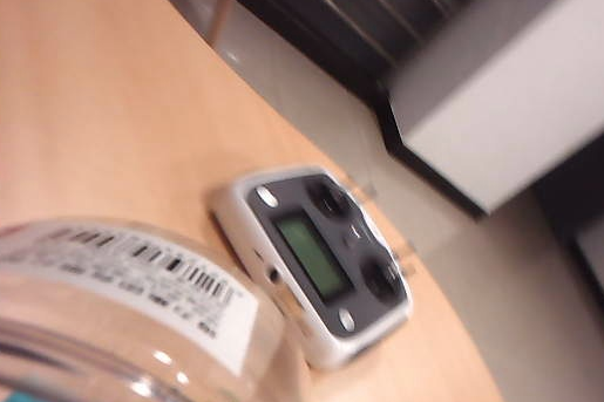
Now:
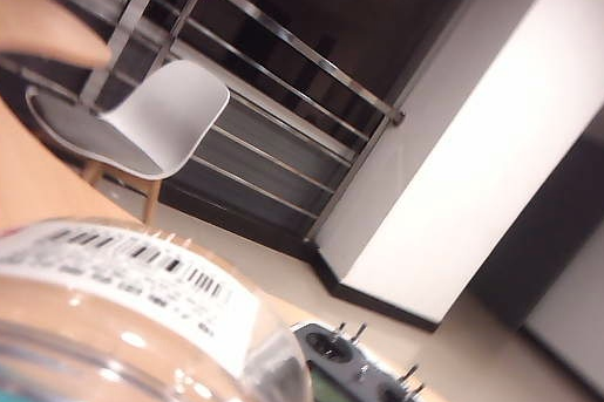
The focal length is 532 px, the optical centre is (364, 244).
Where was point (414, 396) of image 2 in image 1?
[400, 277]
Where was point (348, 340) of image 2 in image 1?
[353, 201]
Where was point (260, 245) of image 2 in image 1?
[332, 80]
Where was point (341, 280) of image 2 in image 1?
[403, 141]
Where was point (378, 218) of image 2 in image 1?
[459, 84]
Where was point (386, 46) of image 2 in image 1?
out of view
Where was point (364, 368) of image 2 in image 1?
[357, 234]
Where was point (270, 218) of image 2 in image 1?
[349, 53]
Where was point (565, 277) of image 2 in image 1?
out of view
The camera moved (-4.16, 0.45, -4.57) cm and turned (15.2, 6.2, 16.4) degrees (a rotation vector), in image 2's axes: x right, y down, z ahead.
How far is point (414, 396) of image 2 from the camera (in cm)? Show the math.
Match in image 1: (400, 277)
Lens distortion: small
Corrected for the turn = (400, 277) rotated by (-15.2, -6.2, -16.4) degrees = (372, 418)
Shift in x = 372 - 414 = -42 px
Pixels from centre = 372 - 364 = 8 px
Depth = (focal length * move right - pixels from centre * move ahead) / shift = (532 * (-4.16) - 8 * (-4.57)) / (-42) = (-2213.12 - (-36.56)) / (-42) = -2176.56 / (-42) = 51.8 cm
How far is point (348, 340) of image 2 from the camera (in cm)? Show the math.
Match in image 1: (353, 201)
Lens distortion: small
Corrected for the turn = (353, 201) rotated by (-15.2, -6.2, -16.4) degrees = (303, 355)
Shift in x = 303 - 348 = -45 px
Pixels from centre = 303 - 364 = -61 px
Depth = (focal length * move right - pixels from centre * move ahead) / shift = (532 * (-4.16) - (-61) * (-4.57)) / (-45) = (-2213.12 - 278.77) / (-45) = -2491.89 / (-45) = 55.4 cm
